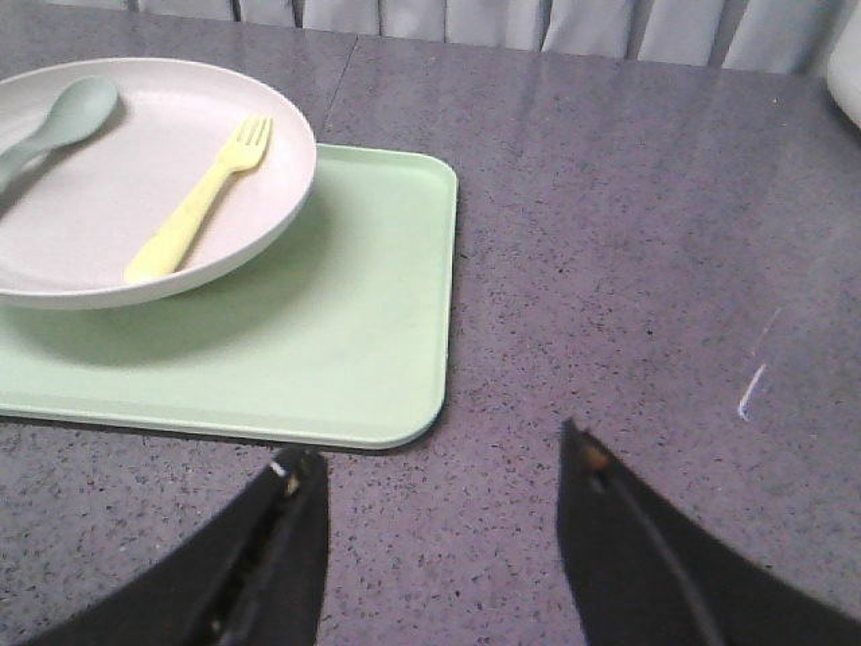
For the fingertips to be even with the fork at (x=199, y=202), the arm must advance 32.3 cm.
Measured against the claw, the fork at (x=199, y=202) lies left.
